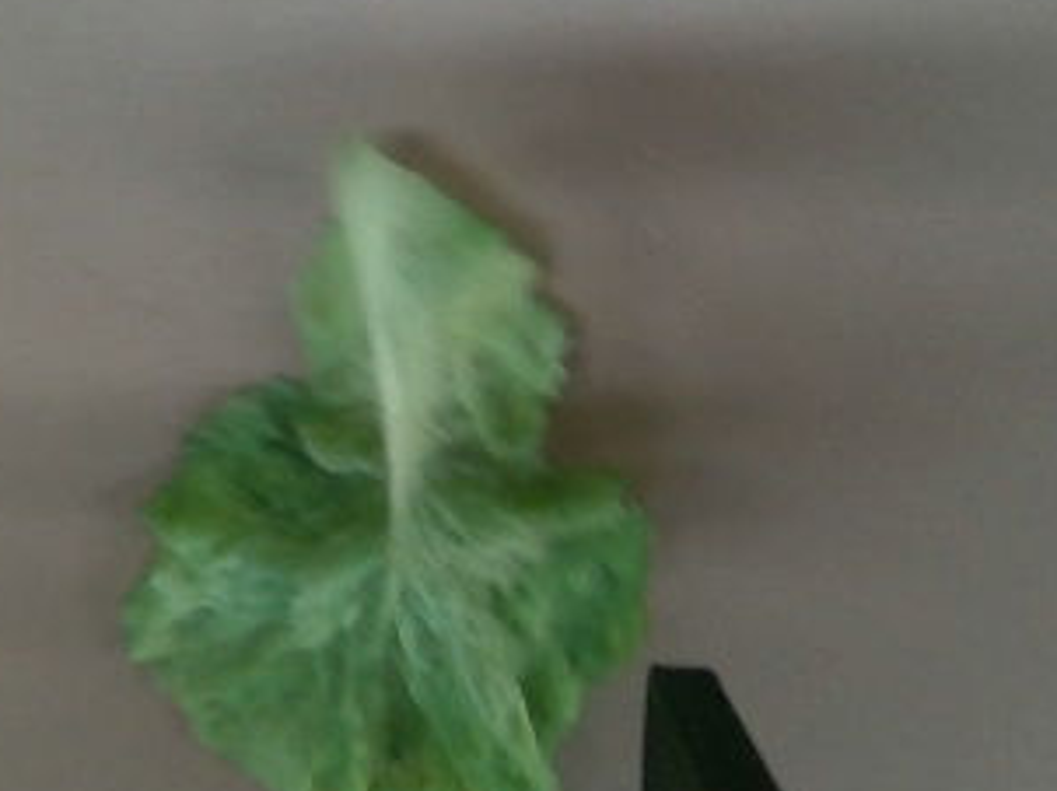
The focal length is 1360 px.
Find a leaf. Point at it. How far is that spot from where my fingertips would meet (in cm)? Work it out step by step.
Where the fingertips would meet: pixel (259, 698), depth ~ 16.4 cm
Leaf: pixel (383, 603), depth ~ 30.7 cm
Ahead = object depth - fingertip depth = 30.7 - 16.4 = 14.3 cm
Right of the fingertips ~ 1.9 cm
Down from the fingertips ~ 3.1 cm
Total distance = sqrt(ahead**2 + right**2 + down**2) = sqrt(14.3**2 + 1.9**2 + 3.1**2) = 14.8 cm
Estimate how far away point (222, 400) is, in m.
0.320
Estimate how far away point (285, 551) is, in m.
0.308
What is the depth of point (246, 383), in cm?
31.9
